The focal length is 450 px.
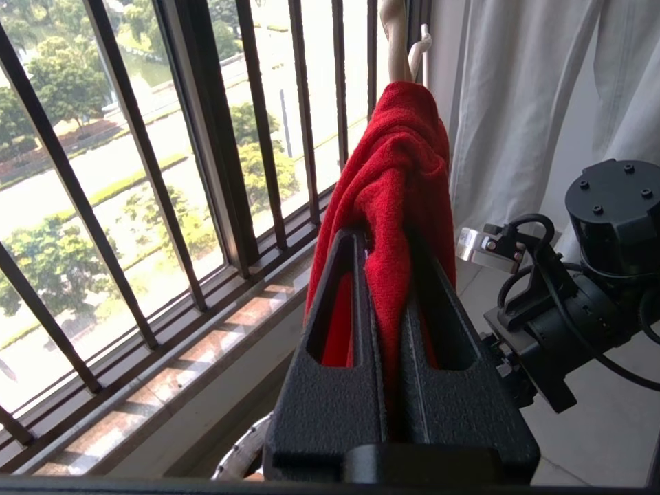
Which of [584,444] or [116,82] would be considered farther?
[584,444]

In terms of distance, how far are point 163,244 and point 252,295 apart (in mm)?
277

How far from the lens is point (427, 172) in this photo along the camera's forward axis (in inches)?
4.87

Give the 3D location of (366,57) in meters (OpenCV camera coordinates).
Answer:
(0.100, -0.524, 1.234)

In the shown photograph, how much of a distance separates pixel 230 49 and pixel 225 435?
2.980ft

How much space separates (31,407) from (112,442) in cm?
16.5

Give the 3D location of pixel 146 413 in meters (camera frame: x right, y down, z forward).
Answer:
(-0.371, 0.335, 0.898)

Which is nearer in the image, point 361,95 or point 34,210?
point 34,210

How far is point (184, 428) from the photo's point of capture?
0.995 meters

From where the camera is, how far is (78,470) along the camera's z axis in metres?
0.809

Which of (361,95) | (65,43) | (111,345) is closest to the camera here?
(65,43)

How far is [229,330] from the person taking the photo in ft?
3.458

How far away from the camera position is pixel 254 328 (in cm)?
105.7

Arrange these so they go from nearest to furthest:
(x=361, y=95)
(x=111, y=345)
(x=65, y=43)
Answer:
(x=65, y=43) < (x=111, y=345) < (x=361, y=95)

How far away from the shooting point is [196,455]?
1062 millimetres

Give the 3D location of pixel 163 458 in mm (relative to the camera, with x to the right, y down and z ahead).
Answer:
(-365, 464, 973)

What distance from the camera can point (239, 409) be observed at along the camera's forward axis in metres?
1.144

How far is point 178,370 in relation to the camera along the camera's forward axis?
972mm

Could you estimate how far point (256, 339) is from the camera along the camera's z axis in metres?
1.063

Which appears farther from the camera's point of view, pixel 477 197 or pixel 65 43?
pixel 477 197

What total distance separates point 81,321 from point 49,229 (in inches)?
8.05

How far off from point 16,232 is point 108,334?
302 mm

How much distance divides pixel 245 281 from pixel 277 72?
492mm
